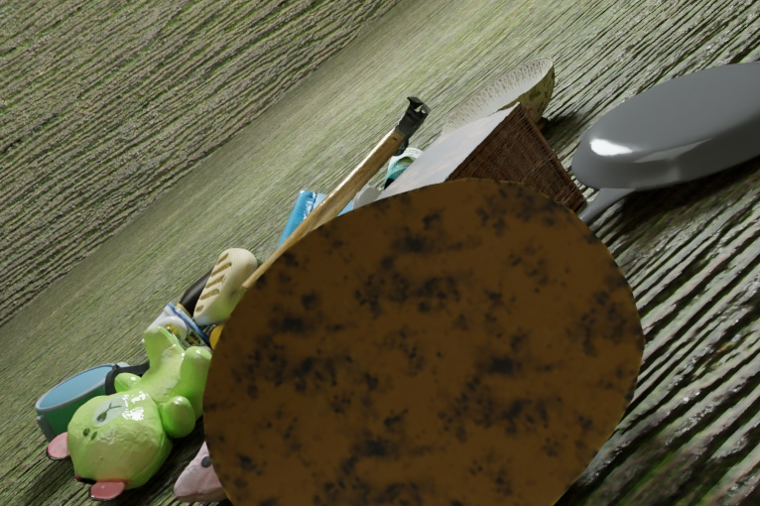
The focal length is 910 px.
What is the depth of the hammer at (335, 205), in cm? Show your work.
Edges: (417, 97), (244, 290)
Physical size parallel to the image plane ≈ 29.5 cm
Size in pixels = sqrt((417 - 244)^2 + (290 - 97)^2) = 259 px
Distance from the camera = focal length * physical size / size in pixels = 910 * 29.5 / 259 = 103.6 cm
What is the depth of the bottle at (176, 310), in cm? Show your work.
Edges: (209, 272), (209, 347)
Physical size parallel to the image plane ≈ 11.3 cm
Size in pixels = 347 - 272 = 75 px
Distance from the camera = focal length * physical size / size in pixels = 910 * 11.3 / 75 = 137.1 cm
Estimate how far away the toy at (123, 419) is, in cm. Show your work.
Edges: (201, 346), (80, 480)
Physical size parallel to the image plane ≈ 19.5 cm
Size in pixels = sqrt((201 - 80)^2 + (480 - 346)^2) = 181 px
Distance from the camera = focal length * physical size / size in pixels = 910 * 19.5 / 181 = 98.0 cm
